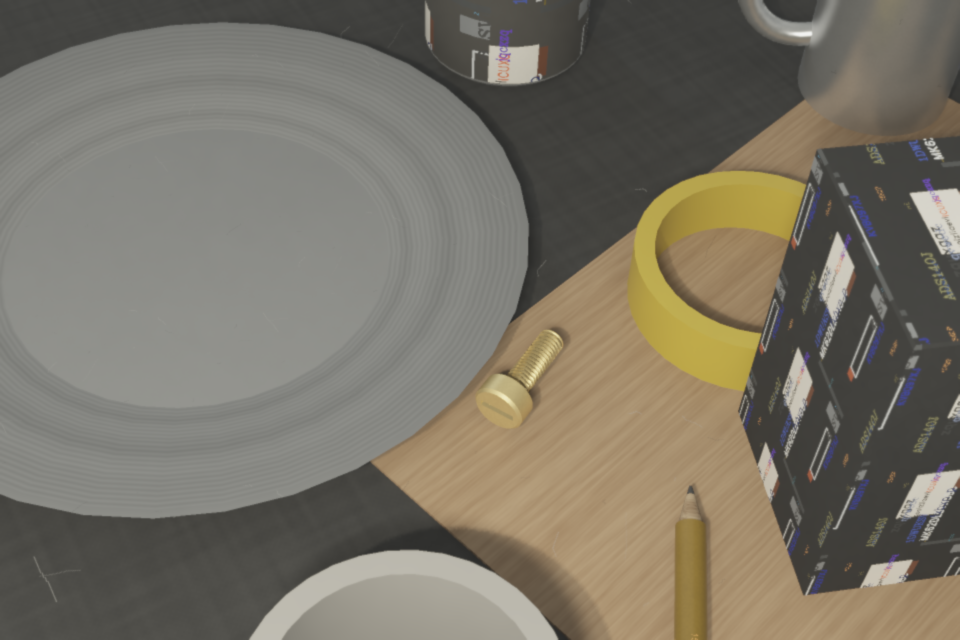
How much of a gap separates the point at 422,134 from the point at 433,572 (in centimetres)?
22.4

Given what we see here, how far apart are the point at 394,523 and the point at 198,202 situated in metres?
0.167

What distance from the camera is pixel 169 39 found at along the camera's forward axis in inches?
22.13

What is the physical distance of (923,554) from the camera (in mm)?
404

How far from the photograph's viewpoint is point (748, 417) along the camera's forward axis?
449 millimetres

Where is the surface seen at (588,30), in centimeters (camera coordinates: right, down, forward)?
(5.1, -13.6, 60.4)

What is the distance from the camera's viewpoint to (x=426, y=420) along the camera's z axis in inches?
17.01

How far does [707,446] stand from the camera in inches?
17.75

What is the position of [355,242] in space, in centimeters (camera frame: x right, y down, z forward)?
(-4.9, -3.0, 50.4)

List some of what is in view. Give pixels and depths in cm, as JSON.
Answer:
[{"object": "bolt", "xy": [513, 389], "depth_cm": 44.2}]

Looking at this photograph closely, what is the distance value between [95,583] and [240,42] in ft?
0.839

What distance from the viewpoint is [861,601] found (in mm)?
413

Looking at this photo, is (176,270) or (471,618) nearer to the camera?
(471,618)

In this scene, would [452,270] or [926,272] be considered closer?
[926,272]

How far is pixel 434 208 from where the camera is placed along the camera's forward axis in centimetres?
50.9

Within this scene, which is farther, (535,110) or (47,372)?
(535,110)

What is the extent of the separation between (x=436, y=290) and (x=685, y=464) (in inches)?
4.40

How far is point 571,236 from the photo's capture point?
0.517 m
